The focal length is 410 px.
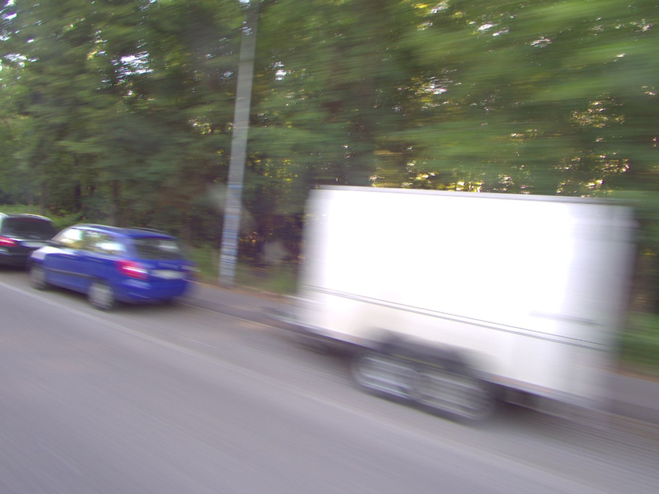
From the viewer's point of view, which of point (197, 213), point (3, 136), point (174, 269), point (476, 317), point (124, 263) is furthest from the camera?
point (3, 136)

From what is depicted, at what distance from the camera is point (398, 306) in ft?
15.8

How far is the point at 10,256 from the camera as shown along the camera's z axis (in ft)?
32.7

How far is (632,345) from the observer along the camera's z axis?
279 inches

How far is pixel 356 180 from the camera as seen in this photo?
32.7 ft

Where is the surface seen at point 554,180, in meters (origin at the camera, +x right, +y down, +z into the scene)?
(3.51, -1.01, 6.46)

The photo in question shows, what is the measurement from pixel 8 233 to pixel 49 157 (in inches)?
271

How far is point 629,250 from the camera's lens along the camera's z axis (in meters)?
6.69

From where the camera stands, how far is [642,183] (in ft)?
19.7

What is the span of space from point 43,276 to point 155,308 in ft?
8.73

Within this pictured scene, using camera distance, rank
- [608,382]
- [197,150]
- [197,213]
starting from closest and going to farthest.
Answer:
[608,382] → [197,150] → [197,213]

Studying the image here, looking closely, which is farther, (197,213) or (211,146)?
(197,213)

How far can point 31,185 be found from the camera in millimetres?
19976

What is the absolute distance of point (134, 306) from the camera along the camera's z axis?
8.16 metres

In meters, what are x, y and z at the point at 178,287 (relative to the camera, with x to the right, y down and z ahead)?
(-2.90, 0.76, 7.71)

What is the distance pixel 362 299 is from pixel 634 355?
544 centimetres

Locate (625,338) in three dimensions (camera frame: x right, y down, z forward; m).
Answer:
(5.21, 1.56, 7.22)

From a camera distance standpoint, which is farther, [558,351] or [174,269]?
[174,269]

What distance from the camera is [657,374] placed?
21.9 ft

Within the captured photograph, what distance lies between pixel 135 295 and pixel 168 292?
1.99 ft

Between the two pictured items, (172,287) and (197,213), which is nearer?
(172,287)

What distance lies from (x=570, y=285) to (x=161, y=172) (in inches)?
484

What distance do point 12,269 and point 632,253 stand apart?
1439 cm
